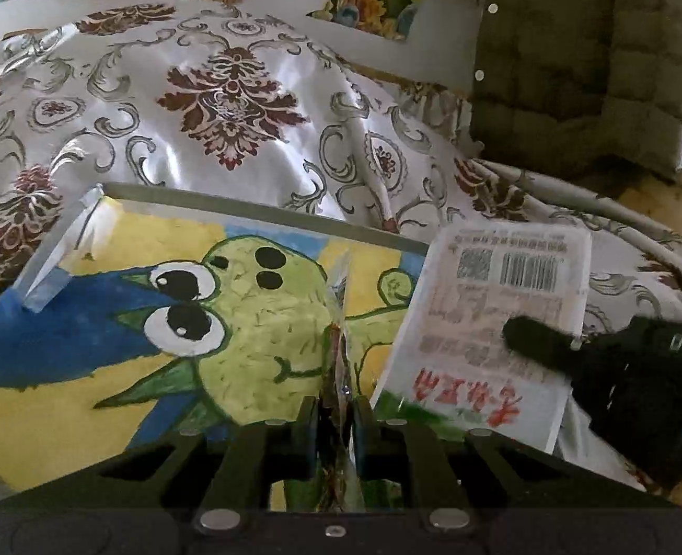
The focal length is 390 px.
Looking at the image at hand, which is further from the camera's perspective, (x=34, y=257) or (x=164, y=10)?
(x=164, y=10)

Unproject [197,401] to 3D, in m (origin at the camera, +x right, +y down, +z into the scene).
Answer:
(-0.084, 0.071, 0.209)

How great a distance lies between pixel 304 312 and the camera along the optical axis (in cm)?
28.6

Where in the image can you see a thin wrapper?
(339, 317)

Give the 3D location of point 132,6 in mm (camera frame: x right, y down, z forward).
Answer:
(-341, -464, 467)

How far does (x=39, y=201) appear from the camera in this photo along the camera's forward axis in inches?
10.41

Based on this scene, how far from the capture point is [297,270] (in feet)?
1.03

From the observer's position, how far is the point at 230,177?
35.8 cm

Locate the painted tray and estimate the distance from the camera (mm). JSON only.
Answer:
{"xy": [86, 276], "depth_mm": 245}

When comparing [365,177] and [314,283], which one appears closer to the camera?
[314,283]

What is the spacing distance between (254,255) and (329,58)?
1.067 feet

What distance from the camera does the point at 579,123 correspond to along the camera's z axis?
1.631 ft

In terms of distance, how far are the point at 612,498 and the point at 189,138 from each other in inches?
16.18

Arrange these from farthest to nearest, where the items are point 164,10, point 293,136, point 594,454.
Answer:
point 164,10, point 293,136, point 594,454

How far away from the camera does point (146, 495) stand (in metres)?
0.06

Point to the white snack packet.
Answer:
(488, 328)

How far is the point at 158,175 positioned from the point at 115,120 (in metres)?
0.09

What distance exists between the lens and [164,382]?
0.21 m

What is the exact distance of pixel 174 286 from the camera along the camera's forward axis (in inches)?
10.56

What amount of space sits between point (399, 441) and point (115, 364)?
7.56 inches
